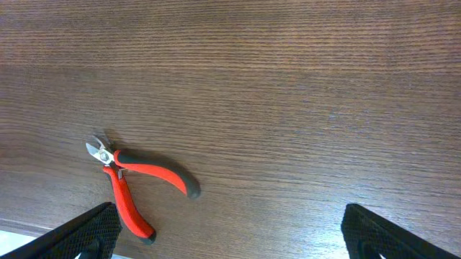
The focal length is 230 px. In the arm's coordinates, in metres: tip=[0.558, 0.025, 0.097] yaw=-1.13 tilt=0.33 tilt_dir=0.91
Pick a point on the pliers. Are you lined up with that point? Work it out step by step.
Pliers: pixel (117, 160)
Going straight down, the gripper lands at: (247, 154)
Gap right in the image: about -0.113 m
Gap up in the image: about -0.010 m
Image right, in the arm's axes = (cos(yaw), sin(yaw)) = (cos(-1.13), sin(-1.13)) = (0.427, -0.904)
Image up, in the arm's axes = (-sin(yaw), cos(yaw)) = (0.904, 0.427)
Move = gap right * image right + gap up * image up = -0.113 * (0.427, -0.904) + (-0.010) * (0.904, 0.427) = (-0.057, 0.098) m
Target = tip + move = (0.558, 0.025) + (-0.057, 0.098) = (0.501, 0.123) m
Length of the move = sqrt((-0.057)^2 + 0.098^2) = 0.113 m
Lined up (within 0.02 m)? 0.113 >= 0.02, so no
